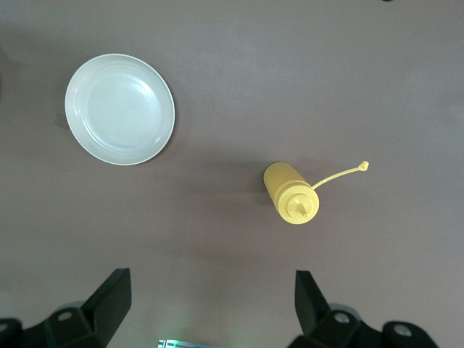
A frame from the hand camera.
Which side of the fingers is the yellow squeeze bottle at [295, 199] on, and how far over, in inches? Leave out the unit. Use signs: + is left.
-4.0

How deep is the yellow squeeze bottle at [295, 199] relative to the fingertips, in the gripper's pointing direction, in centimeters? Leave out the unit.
24.0

